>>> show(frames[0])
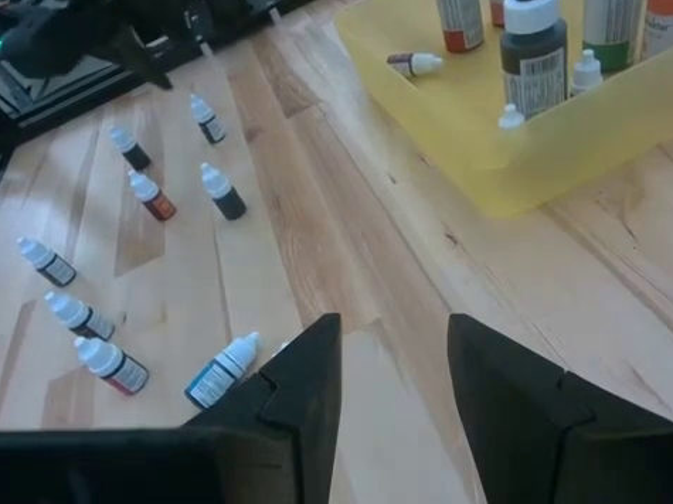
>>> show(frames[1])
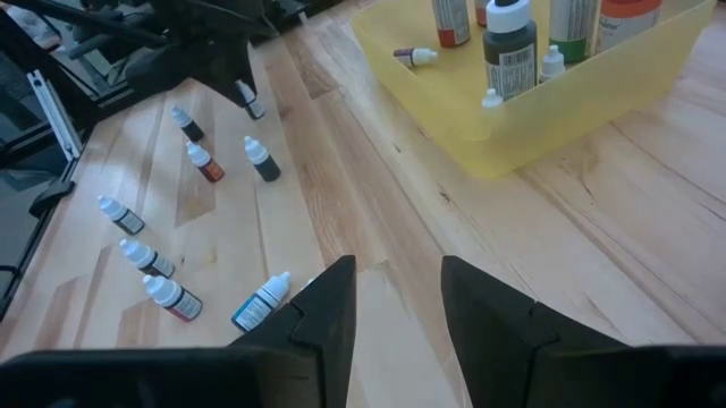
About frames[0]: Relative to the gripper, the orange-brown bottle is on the left.
